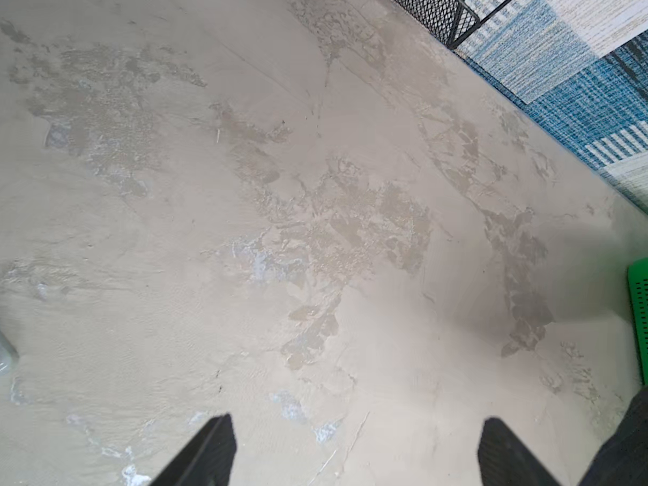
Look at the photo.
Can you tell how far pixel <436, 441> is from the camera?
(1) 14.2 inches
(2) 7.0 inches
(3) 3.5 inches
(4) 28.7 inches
1
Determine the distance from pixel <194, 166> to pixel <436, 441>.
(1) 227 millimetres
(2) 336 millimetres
2
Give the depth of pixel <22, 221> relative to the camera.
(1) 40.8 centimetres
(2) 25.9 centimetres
2
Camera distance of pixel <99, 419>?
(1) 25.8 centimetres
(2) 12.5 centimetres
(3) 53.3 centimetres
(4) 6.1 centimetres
1
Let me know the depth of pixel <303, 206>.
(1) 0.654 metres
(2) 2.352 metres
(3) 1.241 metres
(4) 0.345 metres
4
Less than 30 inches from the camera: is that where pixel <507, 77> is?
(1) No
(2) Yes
2
